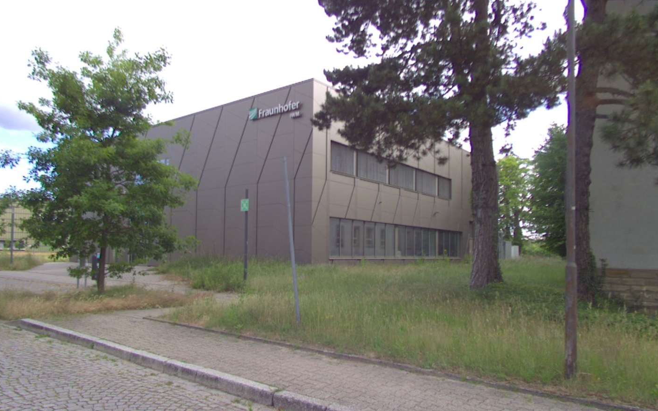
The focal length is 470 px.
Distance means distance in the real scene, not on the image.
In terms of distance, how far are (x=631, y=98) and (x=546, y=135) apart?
4770 centimetres

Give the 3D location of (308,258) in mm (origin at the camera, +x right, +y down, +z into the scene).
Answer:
(-1059, 2629, 23536)

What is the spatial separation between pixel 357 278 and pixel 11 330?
13.8 metres

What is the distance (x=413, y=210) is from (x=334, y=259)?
9.85 m

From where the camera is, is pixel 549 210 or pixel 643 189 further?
pixel 549 210

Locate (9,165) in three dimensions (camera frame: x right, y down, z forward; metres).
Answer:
(-7.87, -0.96, 10.94)

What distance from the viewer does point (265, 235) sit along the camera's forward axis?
83.6ft

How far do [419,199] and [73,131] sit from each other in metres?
26.1

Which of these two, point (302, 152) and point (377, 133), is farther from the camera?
point (302, 152)

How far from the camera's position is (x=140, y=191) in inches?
470

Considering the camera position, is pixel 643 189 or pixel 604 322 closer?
pixel 604 322

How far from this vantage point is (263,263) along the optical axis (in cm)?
2031

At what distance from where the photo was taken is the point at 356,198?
2714 centimetres

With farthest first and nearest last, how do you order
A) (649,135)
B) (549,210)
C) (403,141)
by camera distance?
1. (549,210)
2. (403,141)
3. (649,135)

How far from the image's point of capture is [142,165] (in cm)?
1289

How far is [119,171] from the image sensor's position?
42.7 ft

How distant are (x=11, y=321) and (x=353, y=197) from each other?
19.6m

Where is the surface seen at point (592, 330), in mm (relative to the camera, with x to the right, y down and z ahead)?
(4322, 2003, 8009)

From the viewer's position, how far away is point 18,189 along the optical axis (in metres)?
11.2

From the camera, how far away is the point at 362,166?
92.7 feet

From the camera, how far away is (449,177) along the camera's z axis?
3827cm

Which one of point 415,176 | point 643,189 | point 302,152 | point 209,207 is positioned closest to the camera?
point 643,189

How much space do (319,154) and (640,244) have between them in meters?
14.1
